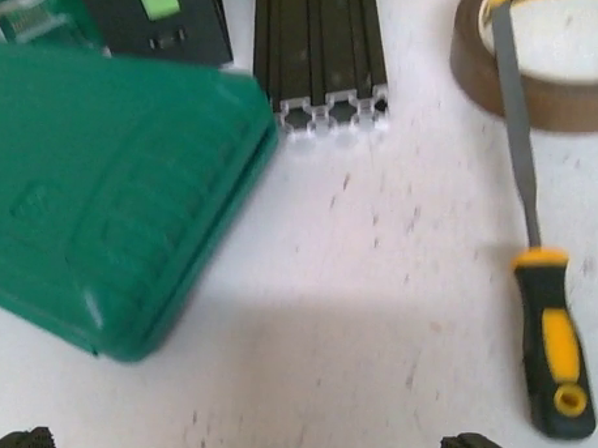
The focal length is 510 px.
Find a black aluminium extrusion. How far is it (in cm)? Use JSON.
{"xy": [324, 45], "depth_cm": 23.2}
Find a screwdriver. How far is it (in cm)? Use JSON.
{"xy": [547, 331], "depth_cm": 15.7}
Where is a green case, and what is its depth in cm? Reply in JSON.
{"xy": [43, 187], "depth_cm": 19.6}
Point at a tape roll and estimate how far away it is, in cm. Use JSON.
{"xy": [566, 45], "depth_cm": 22.5}
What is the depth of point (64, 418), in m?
0.20
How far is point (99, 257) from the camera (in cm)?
17.3
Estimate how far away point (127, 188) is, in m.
0.18
